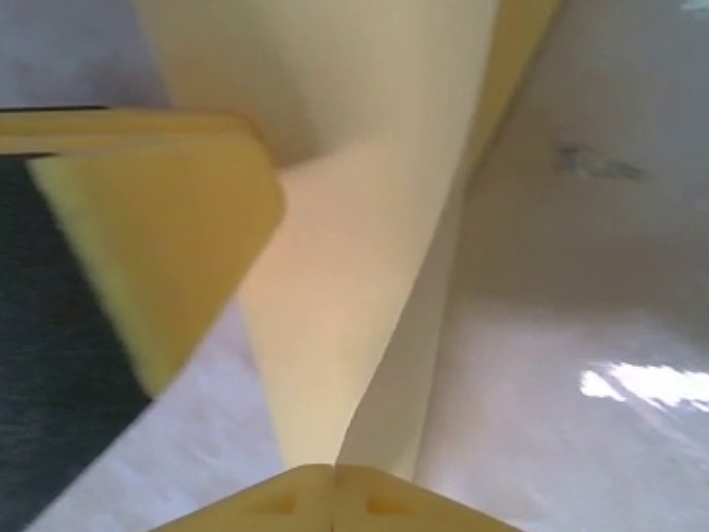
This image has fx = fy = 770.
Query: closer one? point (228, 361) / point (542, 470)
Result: point (542, 470)
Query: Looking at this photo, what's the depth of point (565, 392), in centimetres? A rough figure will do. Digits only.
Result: 12
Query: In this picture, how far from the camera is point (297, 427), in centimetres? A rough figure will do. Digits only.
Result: 16
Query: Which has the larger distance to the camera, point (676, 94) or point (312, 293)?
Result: point (312, 293)
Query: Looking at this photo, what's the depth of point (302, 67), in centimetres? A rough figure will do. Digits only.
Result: 13
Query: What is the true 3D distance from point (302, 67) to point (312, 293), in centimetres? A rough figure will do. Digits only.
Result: 4
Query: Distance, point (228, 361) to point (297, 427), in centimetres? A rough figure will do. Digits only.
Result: 2
